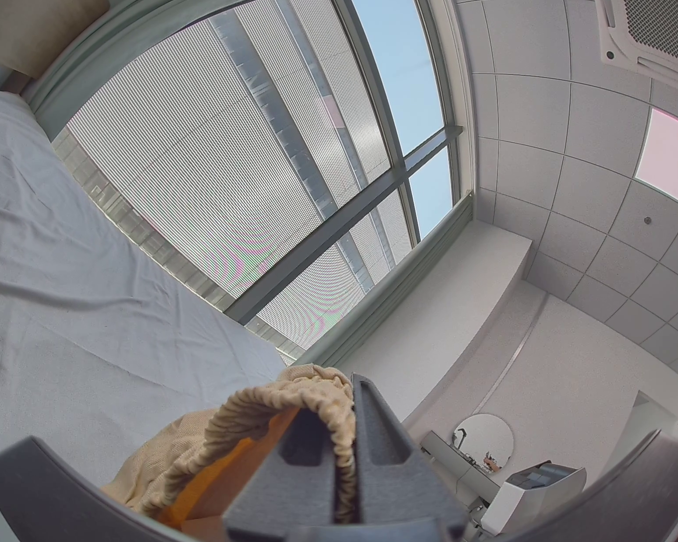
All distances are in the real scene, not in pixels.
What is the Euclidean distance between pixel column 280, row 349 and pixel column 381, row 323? Roughly 0.98 meters.
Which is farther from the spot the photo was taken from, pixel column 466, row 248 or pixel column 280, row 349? Pixel column 466, row 248.
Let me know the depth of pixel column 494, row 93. Roughly 1.33 meters.
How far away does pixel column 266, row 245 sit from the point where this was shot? Roughly 1.36 meters.
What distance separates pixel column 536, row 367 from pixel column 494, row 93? Roughly 2.74 meters.
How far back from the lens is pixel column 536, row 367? Roughly 1.86 meters.
